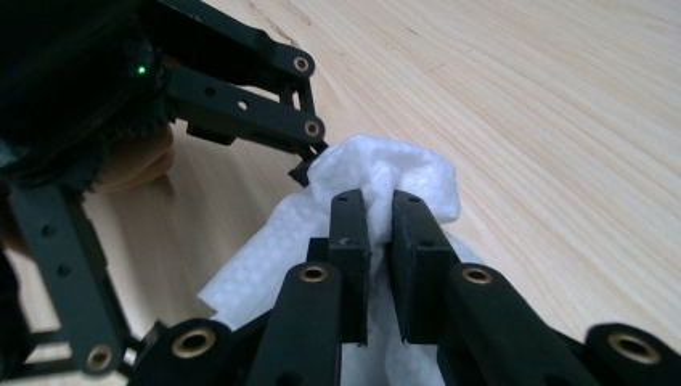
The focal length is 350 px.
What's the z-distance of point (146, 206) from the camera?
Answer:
About 17.7cm from the camera.
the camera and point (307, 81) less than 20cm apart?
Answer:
yes
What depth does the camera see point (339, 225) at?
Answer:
7.3cm from the camera.
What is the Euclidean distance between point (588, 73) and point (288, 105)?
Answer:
I'd say 21.4cm.
